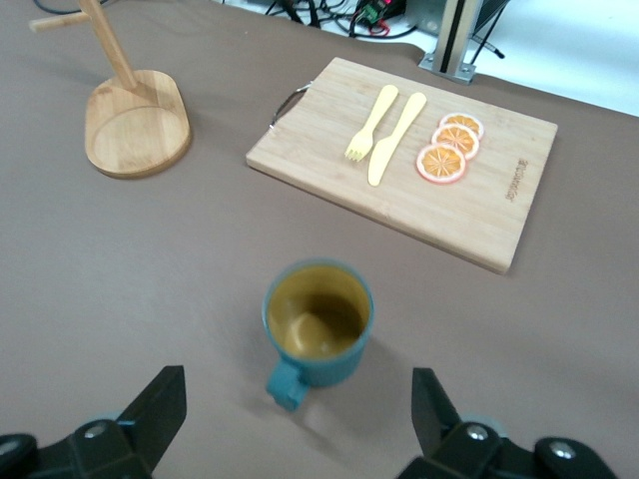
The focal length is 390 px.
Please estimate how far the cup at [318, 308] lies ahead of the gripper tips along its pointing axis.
206 mm
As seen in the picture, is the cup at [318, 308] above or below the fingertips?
above
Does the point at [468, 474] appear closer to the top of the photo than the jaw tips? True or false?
false
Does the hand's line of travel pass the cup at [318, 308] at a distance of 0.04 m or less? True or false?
true
